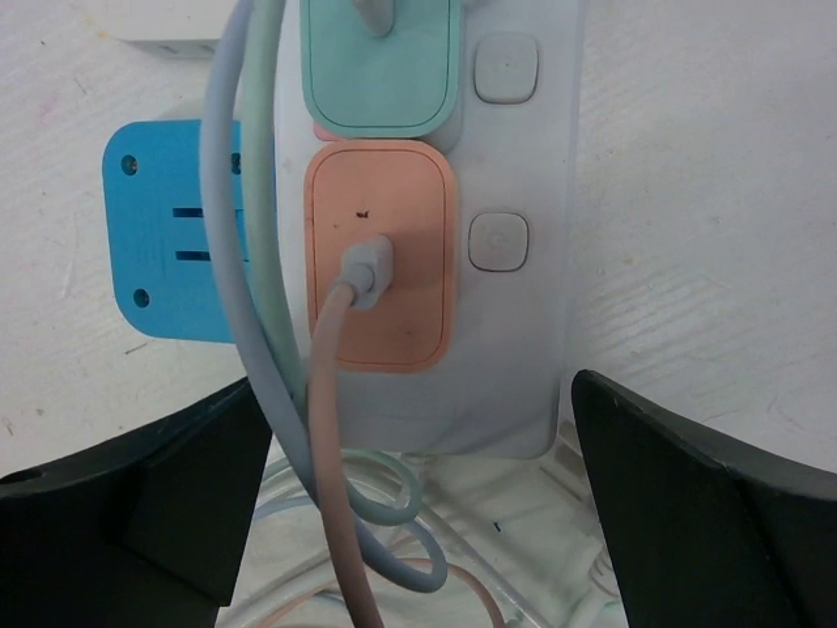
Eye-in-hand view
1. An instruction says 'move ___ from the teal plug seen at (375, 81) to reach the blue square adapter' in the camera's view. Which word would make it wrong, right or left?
right
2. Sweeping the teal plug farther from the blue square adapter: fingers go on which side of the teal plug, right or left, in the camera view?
left
